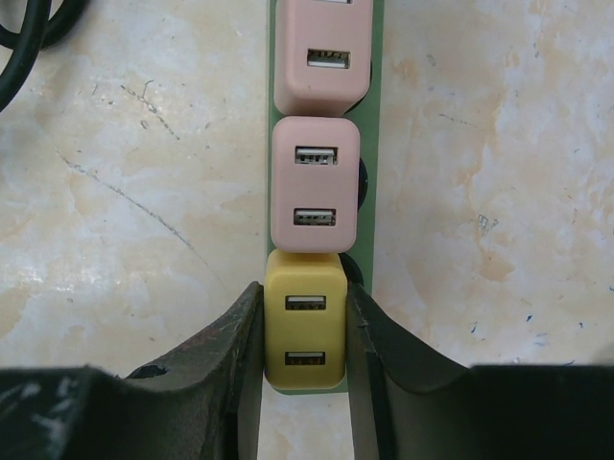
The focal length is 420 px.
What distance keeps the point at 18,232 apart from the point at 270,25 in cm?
14.1

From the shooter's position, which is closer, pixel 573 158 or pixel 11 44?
pixel 11 44

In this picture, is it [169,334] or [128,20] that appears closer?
[128,20]

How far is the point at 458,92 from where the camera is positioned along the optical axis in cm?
20.3

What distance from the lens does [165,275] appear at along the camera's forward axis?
0.194 m

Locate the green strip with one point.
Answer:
[376, 105]

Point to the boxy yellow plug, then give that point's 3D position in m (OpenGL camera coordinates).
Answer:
[304,335], at (-0.001, -0.032, -0.127)

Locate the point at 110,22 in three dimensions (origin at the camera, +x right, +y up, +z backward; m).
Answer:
(-0.083, 0.088, -0.177)

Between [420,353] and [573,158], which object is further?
[573,158]

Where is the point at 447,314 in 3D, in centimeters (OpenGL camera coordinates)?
(7.5, -4.5, -21.9)

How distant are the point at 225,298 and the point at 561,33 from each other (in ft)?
0.710

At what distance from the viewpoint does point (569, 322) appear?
23.1 cm

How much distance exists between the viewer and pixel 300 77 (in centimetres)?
11.7

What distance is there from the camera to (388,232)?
8.17 inches

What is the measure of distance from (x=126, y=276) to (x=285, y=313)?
0.330ft

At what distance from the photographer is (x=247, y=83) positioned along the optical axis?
0.188 metres

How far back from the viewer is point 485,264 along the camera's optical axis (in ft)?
0.716

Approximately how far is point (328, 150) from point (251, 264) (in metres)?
0.094

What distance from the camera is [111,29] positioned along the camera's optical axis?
0.581 feet
